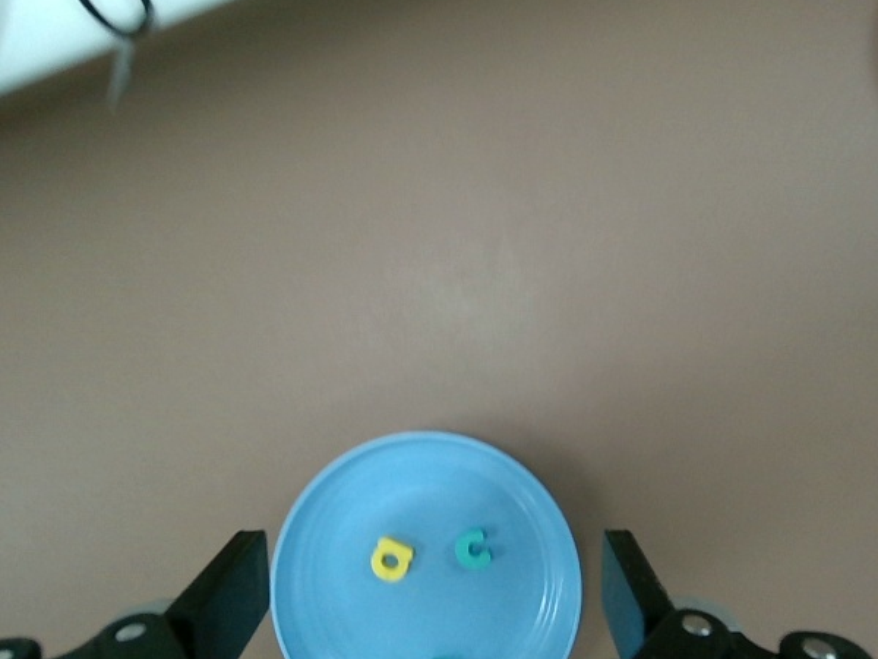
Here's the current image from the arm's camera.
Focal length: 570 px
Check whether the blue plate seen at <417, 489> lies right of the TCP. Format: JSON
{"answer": false}
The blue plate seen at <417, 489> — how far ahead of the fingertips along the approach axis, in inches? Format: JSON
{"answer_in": 8.3}
